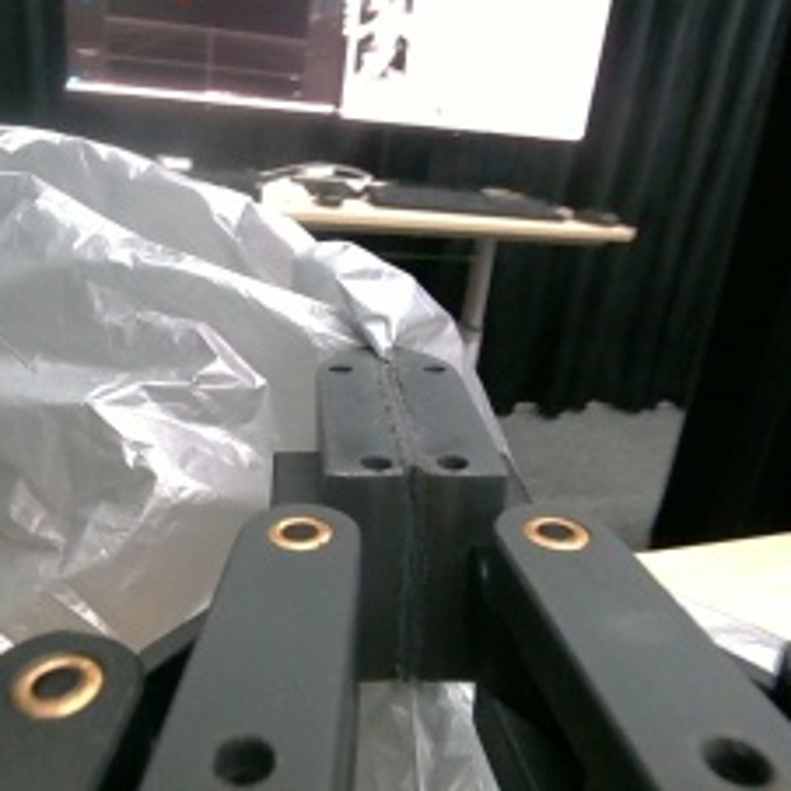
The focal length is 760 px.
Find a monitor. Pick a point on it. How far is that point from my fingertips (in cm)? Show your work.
Where the fingertips would meet: at (370, 423), depth ≈ 11.4 cm
Monitor: at (327, 33), depth ≈ 168.8 cm
Forward = object depth - fingertip depth = 168.8 - 11.4 = 157.4 cm
Right of the fingertips ≈ 3.8 cm
Down from the fingertips ≈ -76.5 cm
Straight-line distance = √(forward² + right² + down²) = √(157.4² + 3.8² + (-76.5)²) = 175.0 cm
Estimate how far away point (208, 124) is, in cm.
184.9
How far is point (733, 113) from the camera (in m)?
2.281
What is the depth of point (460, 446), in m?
0.090
